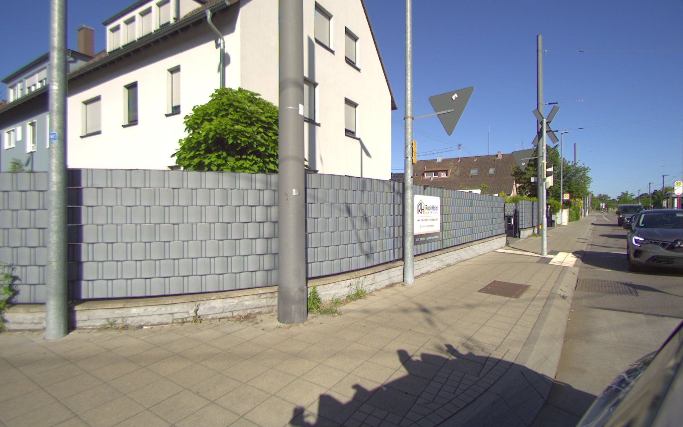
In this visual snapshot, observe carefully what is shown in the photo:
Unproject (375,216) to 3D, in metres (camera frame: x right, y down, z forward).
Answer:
(0.65, 0.11, 5.93)

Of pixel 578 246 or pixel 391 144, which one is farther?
pixel 391 144

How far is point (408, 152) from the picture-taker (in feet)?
21.4

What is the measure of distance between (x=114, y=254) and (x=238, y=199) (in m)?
1.48

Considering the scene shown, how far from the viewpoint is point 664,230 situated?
28.5 ft

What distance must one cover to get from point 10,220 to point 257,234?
2662 mm

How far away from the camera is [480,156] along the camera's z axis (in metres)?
61.0

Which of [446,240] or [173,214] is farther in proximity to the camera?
[446,240]

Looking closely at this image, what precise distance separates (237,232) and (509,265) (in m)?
7.14

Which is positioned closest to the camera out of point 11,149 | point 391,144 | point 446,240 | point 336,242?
point 336,242

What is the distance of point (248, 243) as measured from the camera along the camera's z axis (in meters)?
4.42

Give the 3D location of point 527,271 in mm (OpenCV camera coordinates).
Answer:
(4212, 1321, 7832)

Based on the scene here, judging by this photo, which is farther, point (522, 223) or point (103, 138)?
point (522, 223)

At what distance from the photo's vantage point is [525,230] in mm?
18071

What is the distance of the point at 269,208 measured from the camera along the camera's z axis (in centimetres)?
456

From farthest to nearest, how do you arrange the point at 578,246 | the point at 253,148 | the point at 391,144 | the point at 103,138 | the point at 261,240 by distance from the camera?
the point at 391,144
the point at 578,246
the point at 103,138
the point at 253,148
the point at 261,240

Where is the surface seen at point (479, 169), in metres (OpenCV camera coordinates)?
(23.71, -6.47, 58.78)

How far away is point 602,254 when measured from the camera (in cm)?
1232

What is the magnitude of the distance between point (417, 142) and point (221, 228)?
3.92 meters

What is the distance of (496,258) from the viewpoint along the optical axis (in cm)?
1006

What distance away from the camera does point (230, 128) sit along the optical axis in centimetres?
575

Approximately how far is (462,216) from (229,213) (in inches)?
284

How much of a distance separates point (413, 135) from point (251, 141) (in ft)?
9.50
